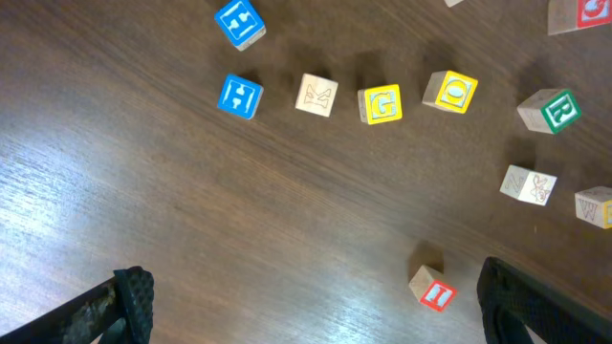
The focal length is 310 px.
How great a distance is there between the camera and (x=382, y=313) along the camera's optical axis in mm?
359

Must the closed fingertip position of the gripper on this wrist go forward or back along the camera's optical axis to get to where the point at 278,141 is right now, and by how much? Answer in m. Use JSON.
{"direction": "forward", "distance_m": 0.209}

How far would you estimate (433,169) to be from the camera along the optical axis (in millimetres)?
320

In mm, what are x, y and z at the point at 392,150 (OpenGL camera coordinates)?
(86, 22, -313)

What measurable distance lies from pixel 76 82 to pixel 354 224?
0.983 feet

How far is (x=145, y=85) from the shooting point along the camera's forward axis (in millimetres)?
286

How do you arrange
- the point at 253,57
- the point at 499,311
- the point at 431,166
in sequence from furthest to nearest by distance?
the point at 431,166 > the point at 253,57 > the point at 499,311

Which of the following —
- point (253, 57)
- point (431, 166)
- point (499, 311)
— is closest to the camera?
point (499, 311)

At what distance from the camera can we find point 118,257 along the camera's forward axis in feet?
1.066

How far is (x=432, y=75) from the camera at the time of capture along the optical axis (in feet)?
0.953

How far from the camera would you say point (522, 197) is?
300 millimetres

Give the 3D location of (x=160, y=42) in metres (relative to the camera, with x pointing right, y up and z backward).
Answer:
(-0.132, 0.117, -0.278)

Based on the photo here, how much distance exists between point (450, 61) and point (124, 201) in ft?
1.143

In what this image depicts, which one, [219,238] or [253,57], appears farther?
[219,238]

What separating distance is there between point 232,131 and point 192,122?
3.9 centimetres

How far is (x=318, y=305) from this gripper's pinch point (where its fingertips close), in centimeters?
28.2

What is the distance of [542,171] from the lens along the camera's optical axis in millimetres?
327

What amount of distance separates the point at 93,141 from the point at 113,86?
2.27 inches

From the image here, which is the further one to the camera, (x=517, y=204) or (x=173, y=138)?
(x=517, y=204)

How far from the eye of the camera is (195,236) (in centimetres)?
32.4

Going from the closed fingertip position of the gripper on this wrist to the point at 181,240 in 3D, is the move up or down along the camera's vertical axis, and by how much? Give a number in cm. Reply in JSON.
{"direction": "down", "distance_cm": 3.7}

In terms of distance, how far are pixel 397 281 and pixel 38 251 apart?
15.11 inches

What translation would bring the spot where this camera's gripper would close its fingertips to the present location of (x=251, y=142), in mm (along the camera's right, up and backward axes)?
(-53, 63, -208)

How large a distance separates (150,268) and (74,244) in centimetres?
8.0

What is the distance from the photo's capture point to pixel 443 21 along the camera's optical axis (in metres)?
0.286

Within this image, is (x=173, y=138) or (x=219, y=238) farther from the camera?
(x=219, y=238)

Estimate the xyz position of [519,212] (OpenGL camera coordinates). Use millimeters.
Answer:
(233, -44, -337)
